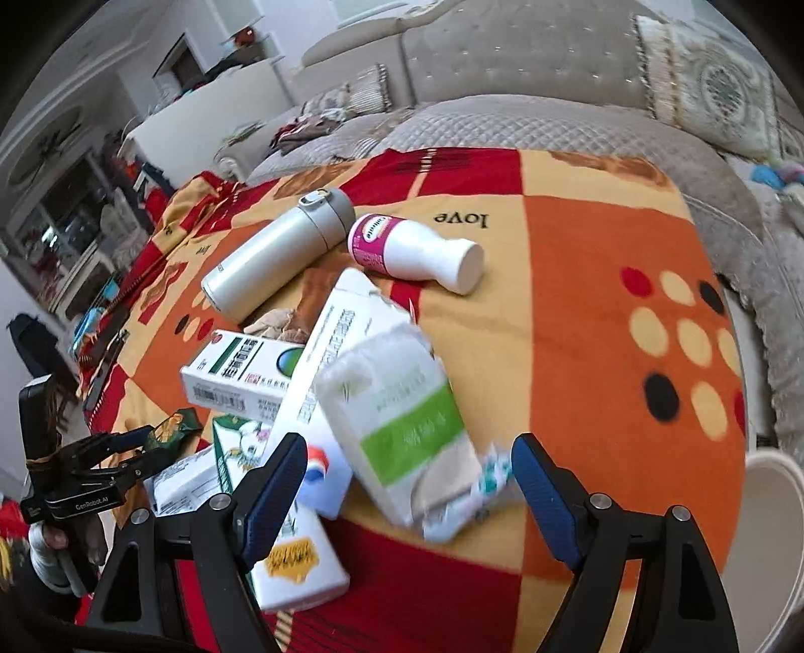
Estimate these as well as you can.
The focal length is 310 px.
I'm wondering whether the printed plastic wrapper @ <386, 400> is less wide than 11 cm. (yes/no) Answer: Yes
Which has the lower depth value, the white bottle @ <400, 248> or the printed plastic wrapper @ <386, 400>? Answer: The printed plastic wrapper
